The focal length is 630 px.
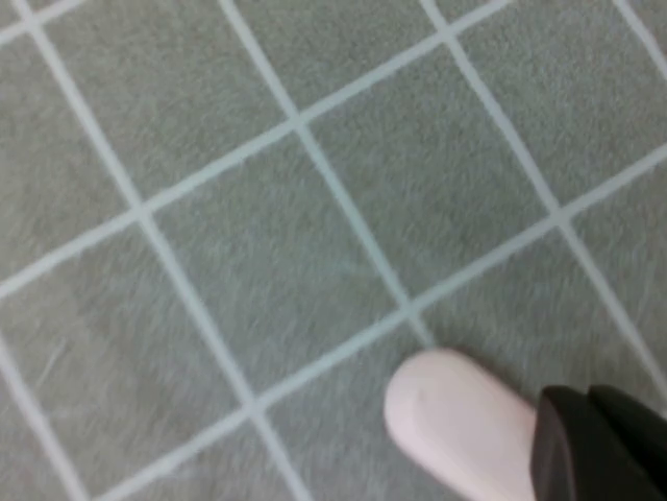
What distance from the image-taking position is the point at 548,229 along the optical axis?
0.500ft

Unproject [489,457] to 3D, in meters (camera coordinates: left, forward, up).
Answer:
(-0.034, 0.139, -0.042)

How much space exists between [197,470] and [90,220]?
0.062m

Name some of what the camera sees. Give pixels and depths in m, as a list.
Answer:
- pale pink fork handle [459,428]: 0.139 m

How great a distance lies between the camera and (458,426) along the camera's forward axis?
0.457ft

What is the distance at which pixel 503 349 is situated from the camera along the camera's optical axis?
149 millimetres

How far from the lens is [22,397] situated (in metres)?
0.141

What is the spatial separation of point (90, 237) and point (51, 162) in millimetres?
20

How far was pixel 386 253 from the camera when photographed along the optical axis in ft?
0.490

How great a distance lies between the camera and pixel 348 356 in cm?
14.6

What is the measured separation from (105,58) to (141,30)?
0.42 inches

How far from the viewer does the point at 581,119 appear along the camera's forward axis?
156mm

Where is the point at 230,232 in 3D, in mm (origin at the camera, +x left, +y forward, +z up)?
(24, 148, 7)

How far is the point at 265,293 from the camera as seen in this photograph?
5.77 inches

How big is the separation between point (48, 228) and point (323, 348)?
0.225ft
